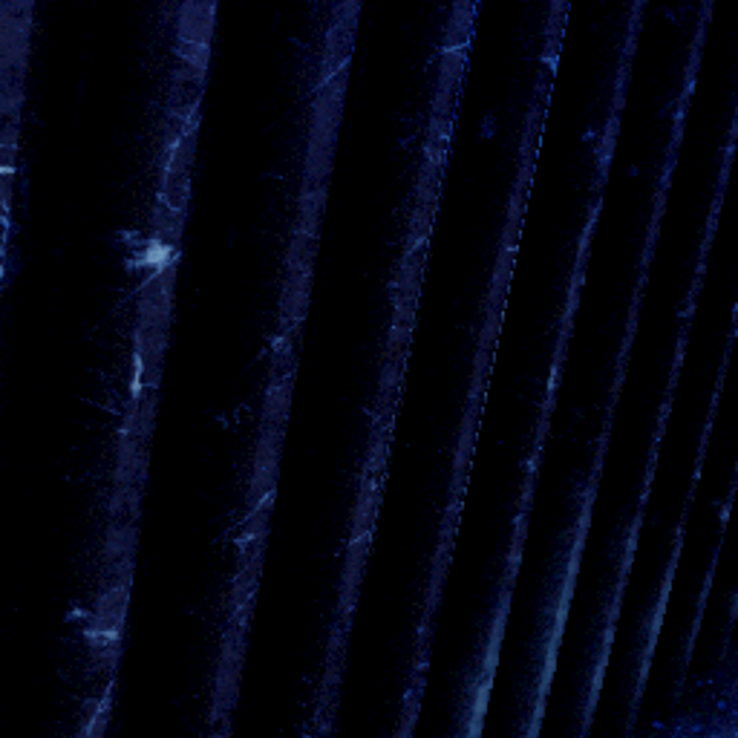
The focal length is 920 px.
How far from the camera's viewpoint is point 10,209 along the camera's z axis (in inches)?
111

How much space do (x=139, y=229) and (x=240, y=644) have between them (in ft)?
5.44

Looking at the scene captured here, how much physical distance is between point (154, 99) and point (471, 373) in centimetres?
174

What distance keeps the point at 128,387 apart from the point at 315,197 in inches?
35.4

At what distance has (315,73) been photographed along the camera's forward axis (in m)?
3.23

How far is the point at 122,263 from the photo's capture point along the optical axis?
309 cm

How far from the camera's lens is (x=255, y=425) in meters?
3.50

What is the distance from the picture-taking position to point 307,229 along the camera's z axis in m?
3.37

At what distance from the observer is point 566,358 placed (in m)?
4.38

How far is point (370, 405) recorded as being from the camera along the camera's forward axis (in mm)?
3781

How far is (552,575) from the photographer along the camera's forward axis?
4.89 meters

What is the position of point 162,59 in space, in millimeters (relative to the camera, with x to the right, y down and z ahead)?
(-586, -934, 2947)

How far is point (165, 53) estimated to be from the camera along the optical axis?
2944mm

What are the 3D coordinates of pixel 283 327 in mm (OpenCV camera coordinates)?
(-272, -151, 3429)

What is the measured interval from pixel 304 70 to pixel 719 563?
461 cm

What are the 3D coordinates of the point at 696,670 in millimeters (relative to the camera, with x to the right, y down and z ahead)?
(2370, 2172, 6318)
